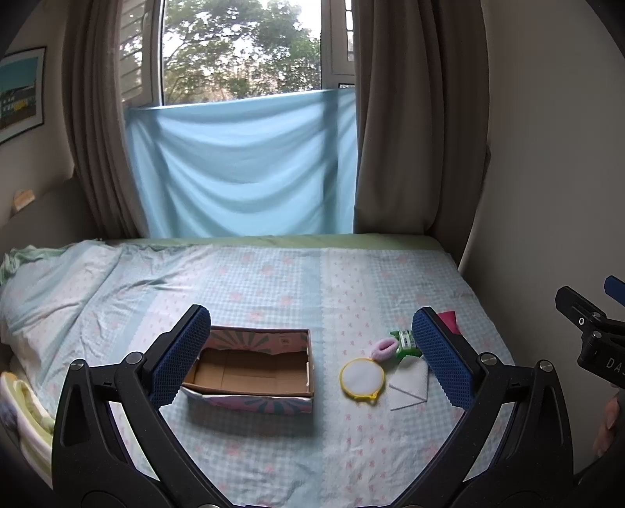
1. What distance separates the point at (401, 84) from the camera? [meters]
0.710 m
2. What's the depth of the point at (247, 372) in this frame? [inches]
20.4 in
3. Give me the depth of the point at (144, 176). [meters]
1.116 m
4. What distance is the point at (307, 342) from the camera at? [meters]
0.554 m
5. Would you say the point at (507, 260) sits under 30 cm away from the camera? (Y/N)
N
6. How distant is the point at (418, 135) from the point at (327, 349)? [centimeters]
79.2 cm
